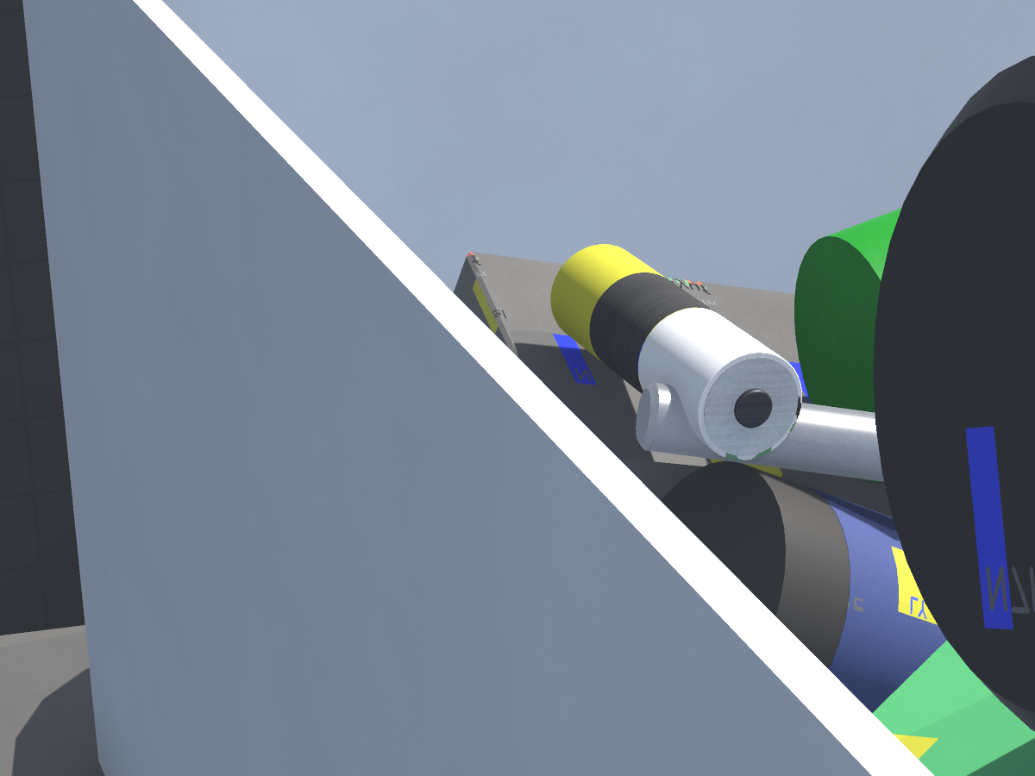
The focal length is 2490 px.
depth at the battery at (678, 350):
18 inches
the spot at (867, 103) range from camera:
24 inches
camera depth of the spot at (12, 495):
40 inches
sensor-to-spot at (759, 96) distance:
24 inches
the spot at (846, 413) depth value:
18 inches
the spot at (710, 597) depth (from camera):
9 inches
